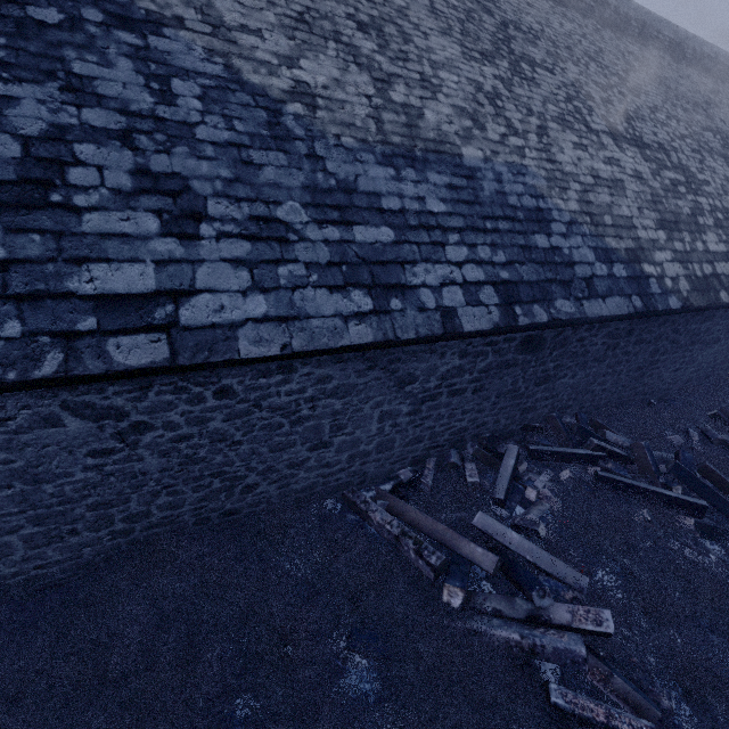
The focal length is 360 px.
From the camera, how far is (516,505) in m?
5.81

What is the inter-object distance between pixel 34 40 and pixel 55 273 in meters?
2.35

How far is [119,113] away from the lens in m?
3.50

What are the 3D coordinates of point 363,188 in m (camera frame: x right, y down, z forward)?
(-0.01, -2.16, 4.48)

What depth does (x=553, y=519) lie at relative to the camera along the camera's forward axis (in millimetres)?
5609

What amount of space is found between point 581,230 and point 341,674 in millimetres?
7081

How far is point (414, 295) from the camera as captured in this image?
4.36 m

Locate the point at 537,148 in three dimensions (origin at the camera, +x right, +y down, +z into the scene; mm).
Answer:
(2957, -3699, 6246)

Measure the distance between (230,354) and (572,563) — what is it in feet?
16.8

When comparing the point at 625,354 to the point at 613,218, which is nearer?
the point at 613,218

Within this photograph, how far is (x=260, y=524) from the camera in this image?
4.71m

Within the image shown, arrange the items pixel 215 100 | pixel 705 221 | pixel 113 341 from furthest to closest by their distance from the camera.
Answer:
pixel 705 221 → pixel 215 100 → pixel 113 341

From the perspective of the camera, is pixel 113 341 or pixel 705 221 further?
pixel 705 221

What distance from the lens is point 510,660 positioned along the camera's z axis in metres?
3.75

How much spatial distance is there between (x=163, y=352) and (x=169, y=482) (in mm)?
1720

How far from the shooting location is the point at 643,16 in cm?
1058

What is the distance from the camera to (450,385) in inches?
208

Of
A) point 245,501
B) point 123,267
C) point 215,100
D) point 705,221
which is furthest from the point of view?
point 705,221

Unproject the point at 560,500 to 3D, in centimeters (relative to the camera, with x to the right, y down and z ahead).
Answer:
(305, 211, 566)

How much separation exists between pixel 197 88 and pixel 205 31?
85cm

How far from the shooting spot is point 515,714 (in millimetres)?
3385

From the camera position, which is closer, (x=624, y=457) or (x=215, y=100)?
(x=215, y=100)

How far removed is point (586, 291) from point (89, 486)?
6.99 m
